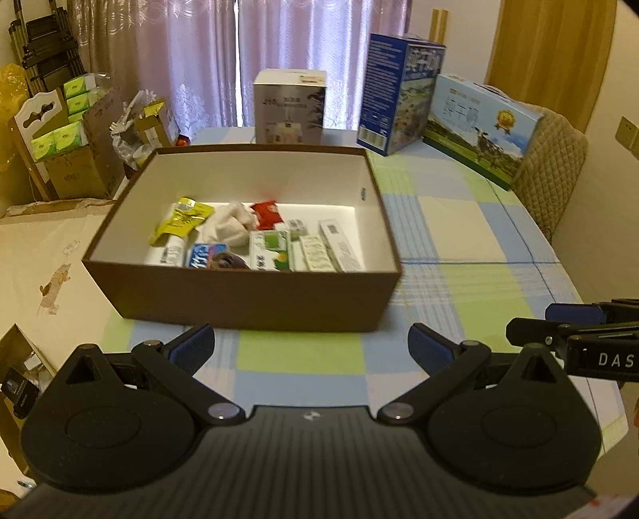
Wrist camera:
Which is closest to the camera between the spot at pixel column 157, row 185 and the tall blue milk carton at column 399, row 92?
Looks like the spot at pixel column 157, row 185.
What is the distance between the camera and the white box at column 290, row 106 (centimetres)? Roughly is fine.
50cm or so.
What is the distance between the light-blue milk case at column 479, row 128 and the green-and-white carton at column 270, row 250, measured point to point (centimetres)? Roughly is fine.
About 58cm.
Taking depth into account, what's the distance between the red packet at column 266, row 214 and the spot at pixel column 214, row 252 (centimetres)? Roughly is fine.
Approximately 11cm.
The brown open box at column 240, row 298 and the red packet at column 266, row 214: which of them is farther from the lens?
I'd go with the red packet.
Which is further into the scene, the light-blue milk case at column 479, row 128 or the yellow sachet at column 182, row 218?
Probably the light-blue milk case.
